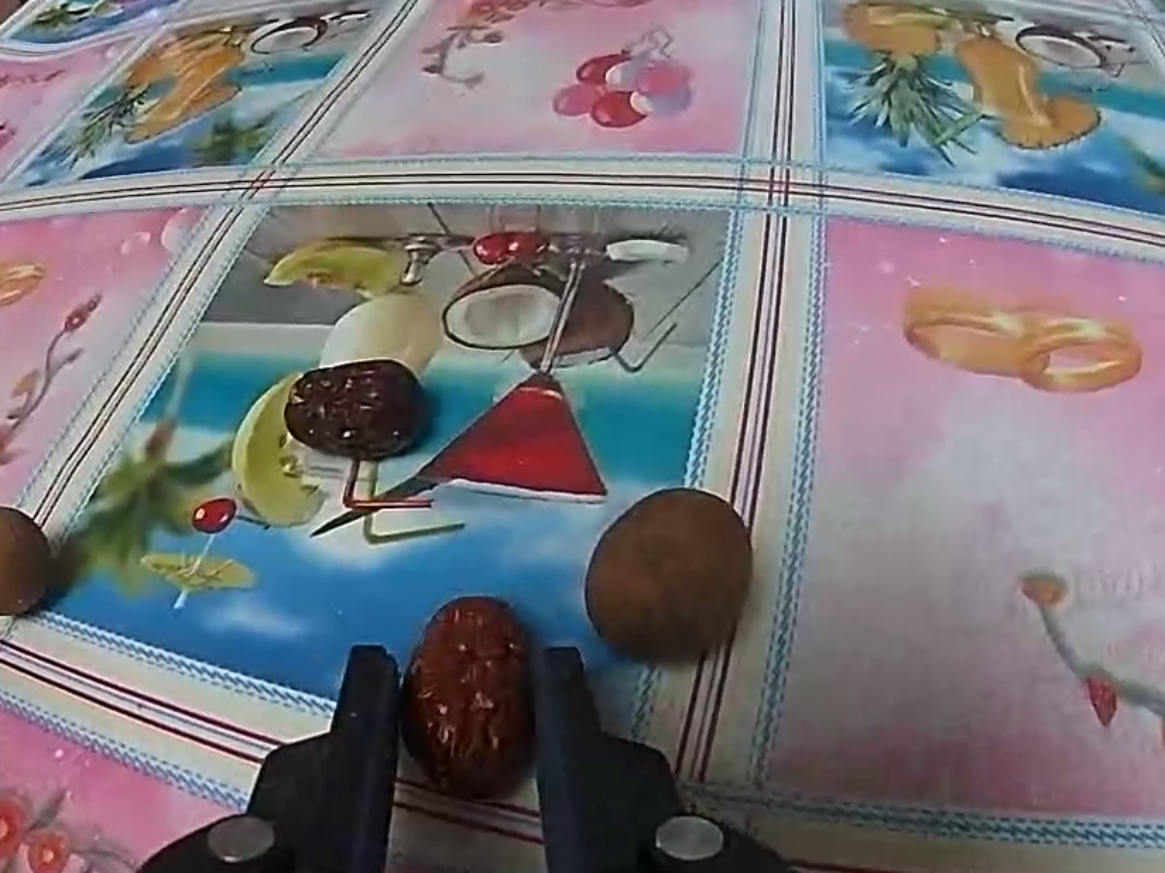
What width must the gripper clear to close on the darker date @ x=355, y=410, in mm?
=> 18 millimetres
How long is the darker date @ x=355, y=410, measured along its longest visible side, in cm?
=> 2.8 centimetres
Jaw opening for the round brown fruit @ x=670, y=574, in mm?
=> 24 millimetres
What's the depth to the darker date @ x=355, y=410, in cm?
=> 16.1 centimetres
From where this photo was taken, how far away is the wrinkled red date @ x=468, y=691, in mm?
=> 118 millimetres
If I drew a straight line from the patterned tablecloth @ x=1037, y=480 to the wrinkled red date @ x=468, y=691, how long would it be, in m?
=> 0.106 metres
